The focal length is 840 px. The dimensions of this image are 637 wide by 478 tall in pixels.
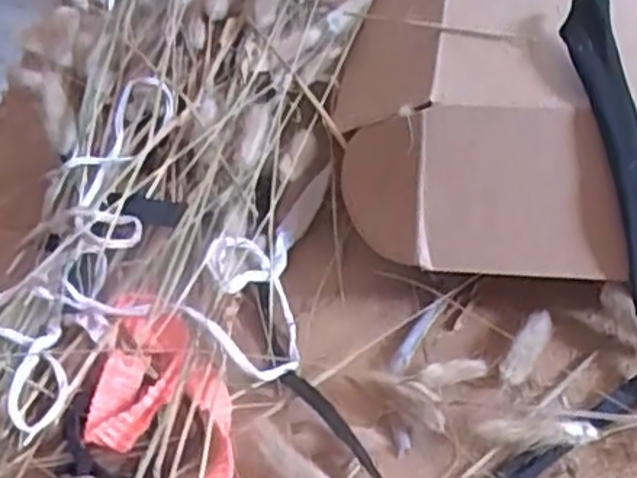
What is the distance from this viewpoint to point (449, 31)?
0.443 m

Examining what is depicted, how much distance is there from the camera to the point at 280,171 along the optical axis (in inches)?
18.25

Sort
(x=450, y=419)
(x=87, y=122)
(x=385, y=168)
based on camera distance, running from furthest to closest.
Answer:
(x=87, y=122) → (x=385, y=168) → (x=450, y=419)

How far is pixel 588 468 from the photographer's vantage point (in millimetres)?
367

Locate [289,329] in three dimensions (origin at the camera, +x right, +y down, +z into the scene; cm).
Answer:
(-1.5, 4.6, 43.4)

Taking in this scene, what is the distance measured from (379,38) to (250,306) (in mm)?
177

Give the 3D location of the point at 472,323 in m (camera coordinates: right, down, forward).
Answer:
(0.080, 0.044, 0.432)

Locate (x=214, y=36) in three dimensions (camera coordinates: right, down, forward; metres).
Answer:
(-0.063, -0.122, 0.504)

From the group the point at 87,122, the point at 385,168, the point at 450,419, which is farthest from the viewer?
the point at 87,122

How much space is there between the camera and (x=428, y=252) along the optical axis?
1.341 feet

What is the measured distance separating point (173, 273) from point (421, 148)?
139mm

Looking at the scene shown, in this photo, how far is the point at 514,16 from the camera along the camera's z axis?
44.4cm

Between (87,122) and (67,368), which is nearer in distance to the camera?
(67,368)

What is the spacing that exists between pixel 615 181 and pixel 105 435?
0.865ft

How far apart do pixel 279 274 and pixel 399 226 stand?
7.3 centimetres

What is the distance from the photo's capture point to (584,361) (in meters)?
0.407

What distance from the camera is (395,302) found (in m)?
0.453

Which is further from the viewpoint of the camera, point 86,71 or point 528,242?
point 86,71

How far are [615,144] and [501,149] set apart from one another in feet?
0.177

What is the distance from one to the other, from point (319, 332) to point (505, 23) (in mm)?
193

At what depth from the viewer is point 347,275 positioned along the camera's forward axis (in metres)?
0.458

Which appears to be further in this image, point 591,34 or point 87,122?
point 87,122

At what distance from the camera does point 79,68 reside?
1.670 ft
